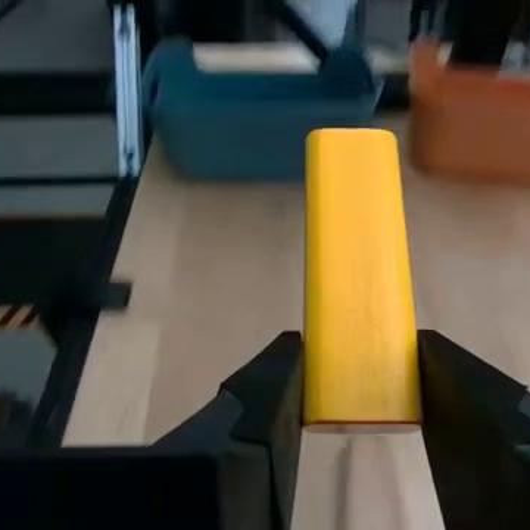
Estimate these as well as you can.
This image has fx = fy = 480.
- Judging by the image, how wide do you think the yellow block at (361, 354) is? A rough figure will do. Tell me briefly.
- A gripper closing on the yellow block at (361, 354) needs an opening of about 2 cm.
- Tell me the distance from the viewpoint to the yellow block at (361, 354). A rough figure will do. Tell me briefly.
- The distance between the lens and the yellow block at (361, 354) is 9 cm.
